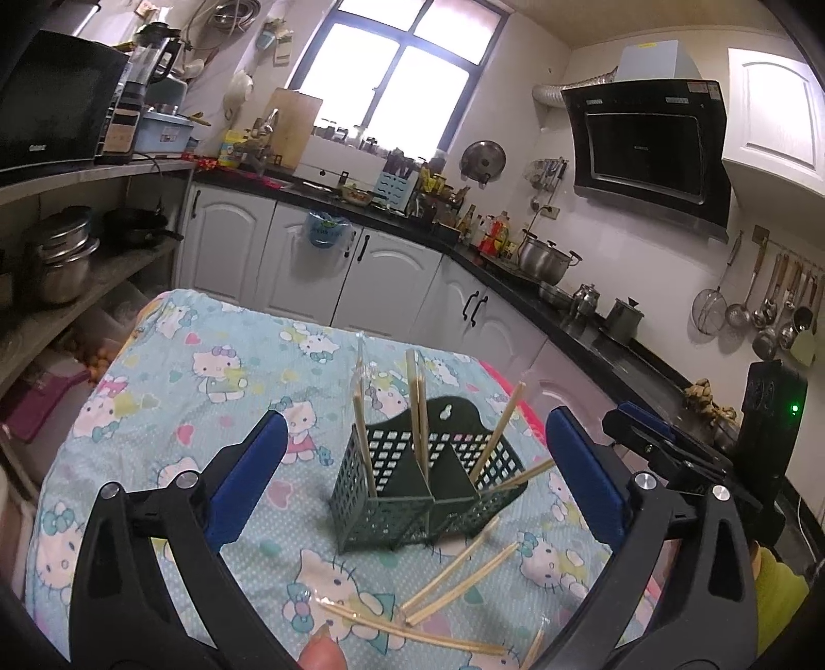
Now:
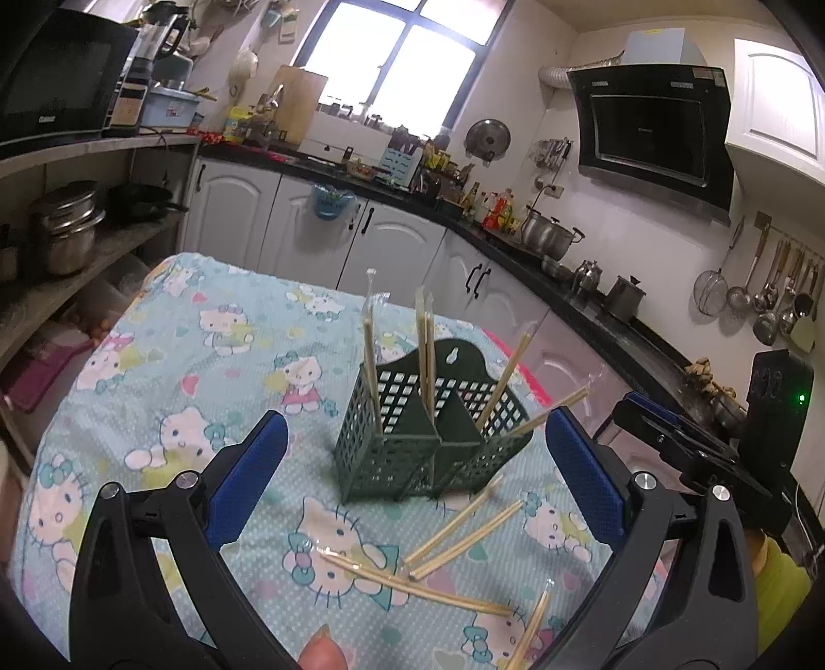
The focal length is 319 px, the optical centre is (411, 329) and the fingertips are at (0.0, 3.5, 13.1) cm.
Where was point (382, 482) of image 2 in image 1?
[377, 534]
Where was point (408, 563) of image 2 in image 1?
[403, 610]
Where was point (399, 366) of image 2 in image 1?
[392, 425]
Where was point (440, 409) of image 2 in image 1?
[434, 461]
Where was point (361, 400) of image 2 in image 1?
[354, 459]
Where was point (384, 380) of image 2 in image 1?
[377, 438]
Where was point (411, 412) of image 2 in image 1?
[405, 466]
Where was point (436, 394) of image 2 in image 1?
[430, 447]
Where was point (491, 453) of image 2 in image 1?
[486, 503]
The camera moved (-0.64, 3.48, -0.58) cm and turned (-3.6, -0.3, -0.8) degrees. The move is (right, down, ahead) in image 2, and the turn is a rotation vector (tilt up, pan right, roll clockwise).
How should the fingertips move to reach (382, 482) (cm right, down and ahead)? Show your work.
Same point in image 1: (377, 534)
Lens distortion: too large to triangulate
Depth by eye ≈ 27.2 cm
Right of the camera ≈ -2.7 cm
Down from the camera ≈ 14.3 cm
From the fingertips = (right, down, depth) - fingertips = (-2.7, 14.3, 27.2) - (0.0, 3.5, 13.1) = (-2.7, 10.8, 14.1) cm
Between the fingers? no
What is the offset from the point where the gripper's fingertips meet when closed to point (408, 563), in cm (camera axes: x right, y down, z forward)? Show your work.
Same point in image 1: (403, 610)
Lens distortion: too large to triangulate
Depth by eye ≈ 22.9 cm
Right of the camera ≈ -0.3 cm
Down from the camera ≈ 20.9 cm
From the fingertips = (right, down, depth) - fingertips = (-0.3, 20.9, 22.9) - (0.0, 3.5, 13.1) = (-0.3, 17.4, 9.8) cm
Between the fingers? no
